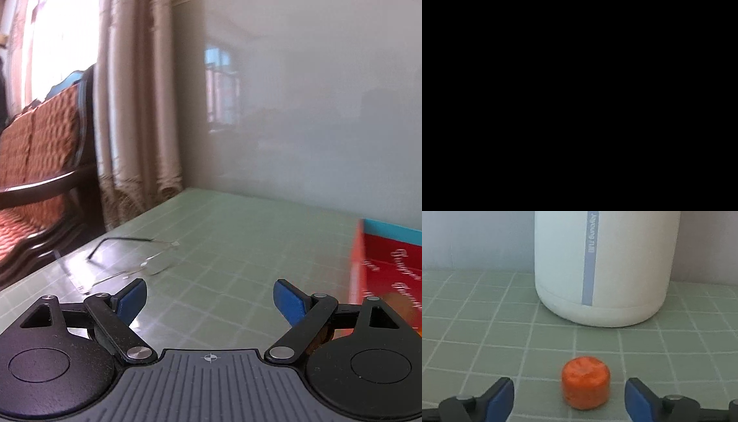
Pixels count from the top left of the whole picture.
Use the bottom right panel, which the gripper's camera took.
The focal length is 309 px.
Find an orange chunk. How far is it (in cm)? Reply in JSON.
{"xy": [585, 388], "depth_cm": 17.1}
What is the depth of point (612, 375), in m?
0.211
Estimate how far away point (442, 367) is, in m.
0.209
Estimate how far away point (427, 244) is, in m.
0.368
